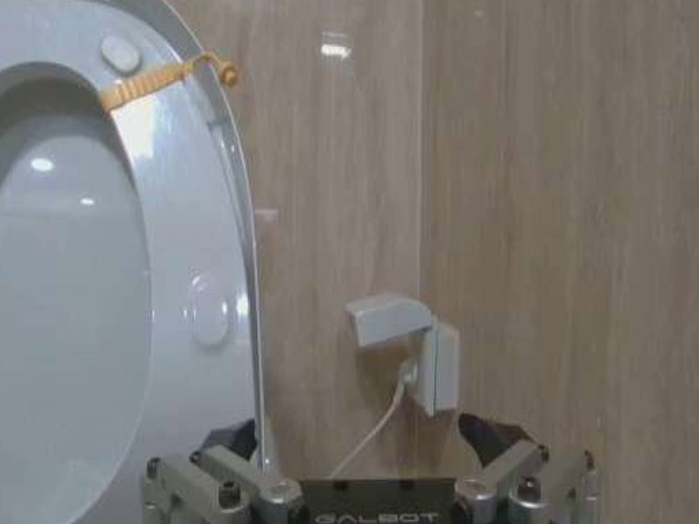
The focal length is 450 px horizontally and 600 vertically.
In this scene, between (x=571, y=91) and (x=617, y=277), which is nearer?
(x=617, y=277)

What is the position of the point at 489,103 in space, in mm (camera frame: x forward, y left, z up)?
(650, -201, 170)

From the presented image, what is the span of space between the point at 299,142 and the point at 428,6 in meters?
0.30

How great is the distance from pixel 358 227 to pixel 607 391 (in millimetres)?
414

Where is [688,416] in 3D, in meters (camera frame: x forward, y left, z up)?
(0.359, -0.279, -0.095)

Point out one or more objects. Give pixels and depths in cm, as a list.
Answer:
- raised toilet lid [40,303]: 38.7 cm

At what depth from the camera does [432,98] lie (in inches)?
31.07

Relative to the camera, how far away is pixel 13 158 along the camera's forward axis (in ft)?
1.31

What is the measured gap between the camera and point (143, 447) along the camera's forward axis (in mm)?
324

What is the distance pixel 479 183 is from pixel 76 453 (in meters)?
0.56

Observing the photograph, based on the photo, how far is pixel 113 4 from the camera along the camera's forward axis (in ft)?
1.44

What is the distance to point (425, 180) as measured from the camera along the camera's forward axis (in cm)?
77.9

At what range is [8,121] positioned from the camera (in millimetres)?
396

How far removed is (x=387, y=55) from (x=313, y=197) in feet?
0.75

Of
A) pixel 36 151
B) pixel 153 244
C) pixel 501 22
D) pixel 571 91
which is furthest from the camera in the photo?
pixel 501 22

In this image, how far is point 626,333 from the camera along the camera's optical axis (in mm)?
421

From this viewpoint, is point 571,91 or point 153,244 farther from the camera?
point 571,91

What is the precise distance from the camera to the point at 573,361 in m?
0.49
